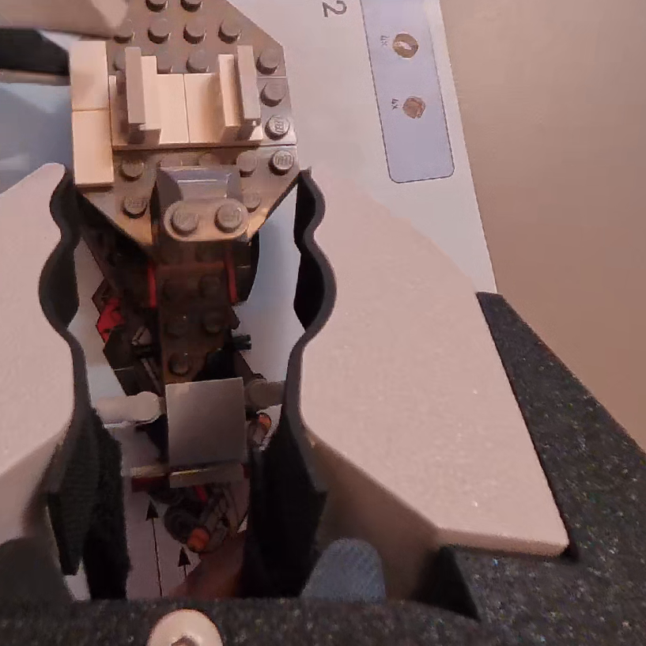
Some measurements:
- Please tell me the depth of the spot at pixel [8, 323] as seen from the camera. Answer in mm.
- 81 millimetres
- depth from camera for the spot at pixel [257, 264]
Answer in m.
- 0.156 metres
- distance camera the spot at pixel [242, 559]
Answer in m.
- 0.155 metres
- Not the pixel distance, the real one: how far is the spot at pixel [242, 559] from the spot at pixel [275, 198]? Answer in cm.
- 8.2 centimetres
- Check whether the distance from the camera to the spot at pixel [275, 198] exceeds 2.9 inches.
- yes
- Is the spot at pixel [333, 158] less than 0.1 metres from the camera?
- no
